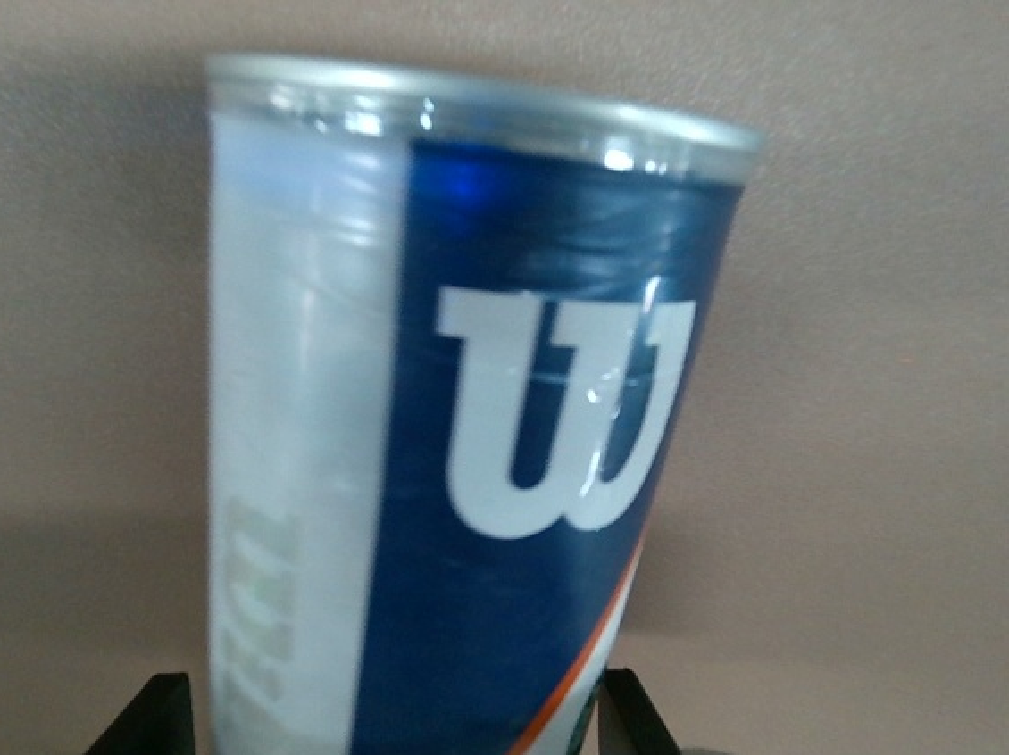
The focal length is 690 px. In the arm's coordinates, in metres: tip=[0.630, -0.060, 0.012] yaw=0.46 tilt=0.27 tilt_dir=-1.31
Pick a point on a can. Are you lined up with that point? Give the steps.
Can: pixel (463, 266)
Where the gripper would land: (400, 654)
Offset right in the image ~ 0.015 m
Offset up in the image ~ 0.102 m
Image right, in the arm's axes = (cos(yaw), sin(yaw)) = (cos(0.46), sin(0.46)) = (0.896, 0.444)
Image up, in the arm's axes = (-sin(yaw), cos(yaw)) = (-0.444, 0.896)
Move = offset right * image right + offset up * image up = 0.015 * (0.896, 0.444) + 0.102 * (-0.444, 0.896) = (-0.032, 0.098) m
Target = tip + move = (0.630, -0.060) + (-0.032, 0.098) = (0.598, 0.038) m
Distance to move = sqrt((-0.032)**2 + 0.098**2) = 0.103 m
Lined up (within 0.02 m)? 0.103 >= 0.02, so no
